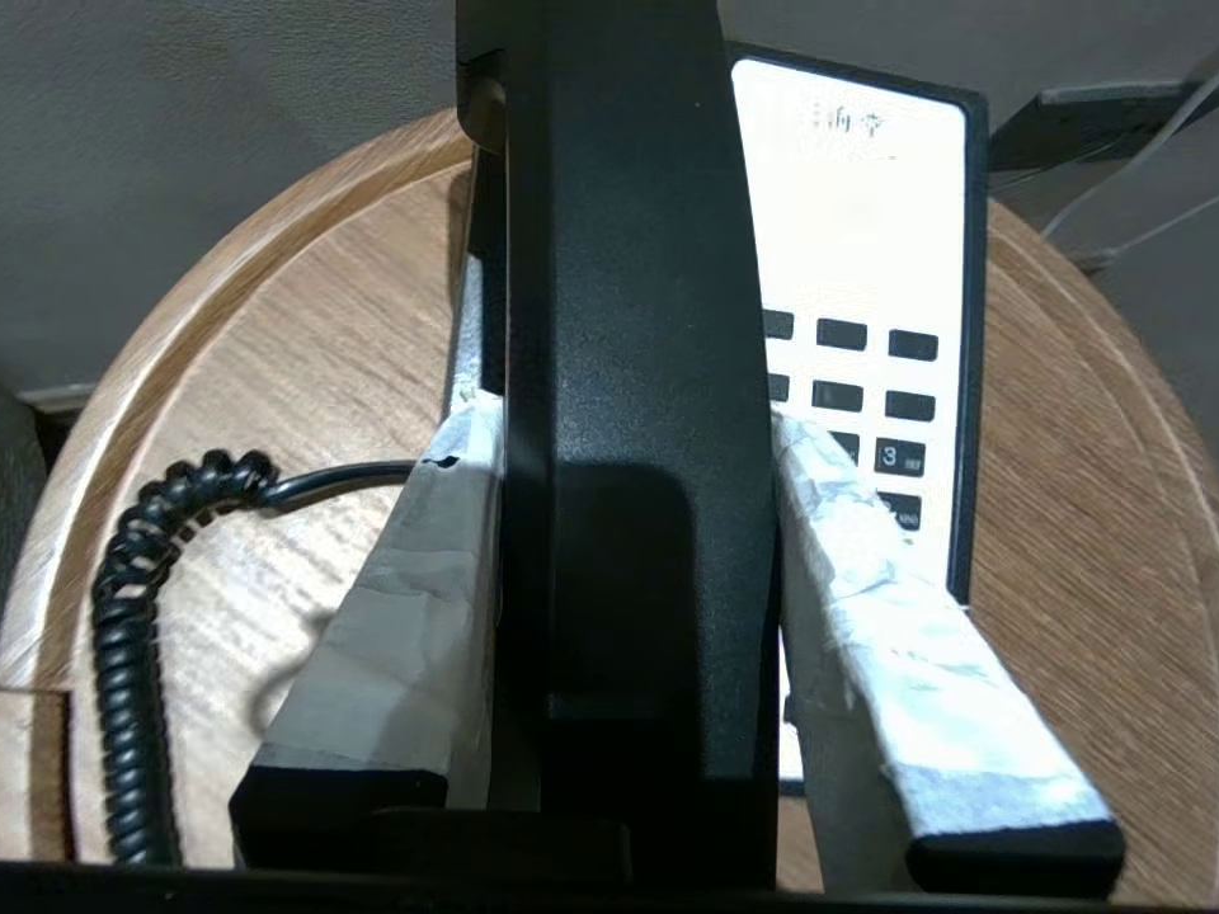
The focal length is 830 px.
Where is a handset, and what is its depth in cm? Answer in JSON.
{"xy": [630, 316], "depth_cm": 9.8}
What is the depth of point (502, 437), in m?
0.103
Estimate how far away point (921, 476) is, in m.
0.227
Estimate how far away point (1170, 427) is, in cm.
28.8
